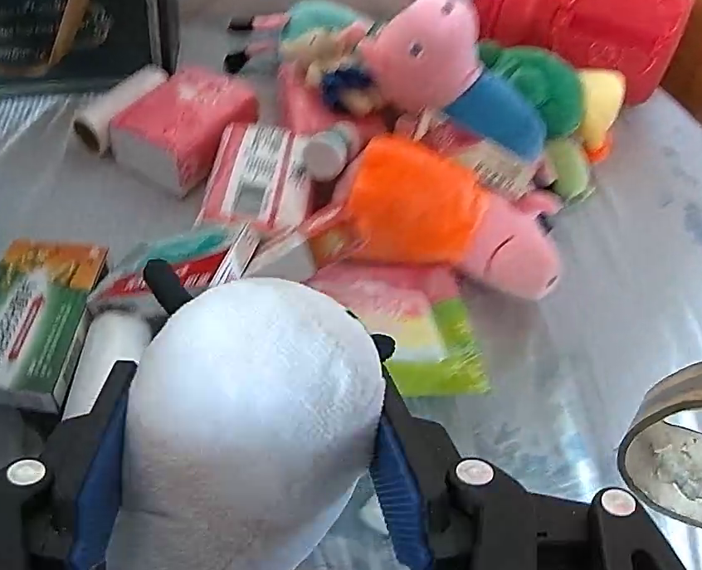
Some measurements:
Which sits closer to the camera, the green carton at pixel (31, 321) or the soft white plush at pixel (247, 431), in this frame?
soft white plush
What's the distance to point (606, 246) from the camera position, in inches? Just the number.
19.0
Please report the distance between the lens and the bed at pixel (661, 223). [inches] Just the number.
20.8
